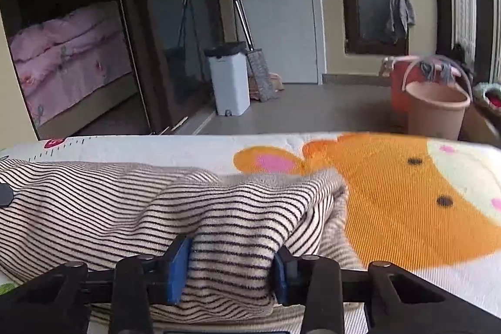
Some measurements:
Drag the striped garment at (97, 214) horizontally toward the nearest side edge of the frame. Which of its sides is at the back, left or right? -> right
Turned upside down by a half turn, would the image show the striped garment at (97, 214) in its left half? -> no
